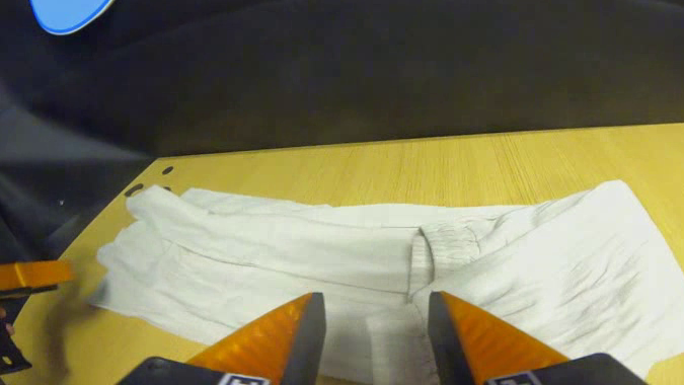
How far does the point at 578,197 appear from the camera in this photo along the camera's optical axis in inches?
9.40

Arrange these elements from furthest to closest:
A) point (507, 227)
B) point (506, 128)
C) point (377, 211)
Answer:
point (506, 128) → point (377, 211) → point (507, 227)

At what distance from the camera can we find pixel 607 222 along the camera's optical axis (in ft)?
0.66

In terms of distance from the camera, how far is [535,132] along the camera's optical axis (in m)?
0.39

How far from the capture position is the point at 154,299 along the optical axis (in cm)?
29.7

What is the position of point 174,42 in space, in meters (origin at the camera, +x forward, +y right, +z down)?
(0.365, -0.243, -0.228)

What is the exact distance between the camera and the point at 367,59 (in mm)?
361

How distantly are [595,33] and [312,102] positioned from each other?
1.304 ft

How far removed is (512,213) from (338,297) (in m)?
0.17

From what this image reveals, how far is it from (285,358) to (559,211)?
25.9 cm

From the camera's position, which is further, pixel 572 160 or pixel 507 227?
pixel 572 160

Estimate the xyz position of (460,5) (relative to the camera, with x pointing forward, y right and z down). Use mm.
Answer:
(279, 126, -229)

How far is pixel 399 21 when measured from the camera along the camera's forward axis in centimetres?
31.0

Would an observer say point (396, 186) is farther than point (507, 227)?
Yes

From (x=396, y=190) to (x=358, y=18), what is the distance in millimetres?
230

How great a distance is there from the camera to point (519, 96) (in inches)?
14.37

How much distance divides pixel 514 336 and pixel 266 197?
36.3cm

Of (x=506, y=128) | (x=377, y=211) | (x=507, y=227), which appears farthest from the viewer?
(x=506, y=128)

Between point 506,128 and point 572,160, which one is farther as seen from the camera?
point 506,128

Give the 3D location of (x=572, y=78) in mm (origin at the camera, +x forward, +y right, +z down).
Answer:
(321, 301, -163)

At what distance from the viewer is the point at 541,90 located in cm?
34.9

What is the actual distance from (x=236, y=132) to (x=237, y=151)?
0.164 feet

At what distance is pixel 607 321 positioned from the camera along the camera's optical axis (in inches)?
5.60
